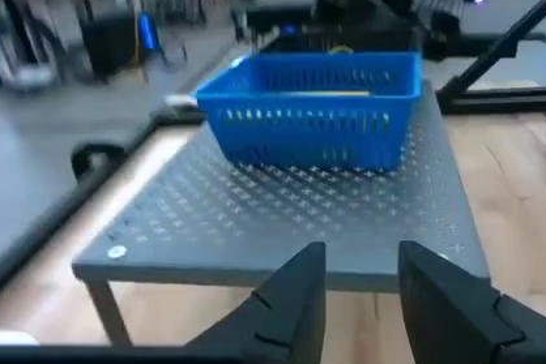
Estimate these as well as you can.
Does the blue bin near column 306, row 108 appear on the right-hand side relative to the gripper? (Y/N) N
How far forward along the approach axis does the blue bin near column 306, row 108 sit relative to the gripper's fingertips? 17.5 cm ahead.
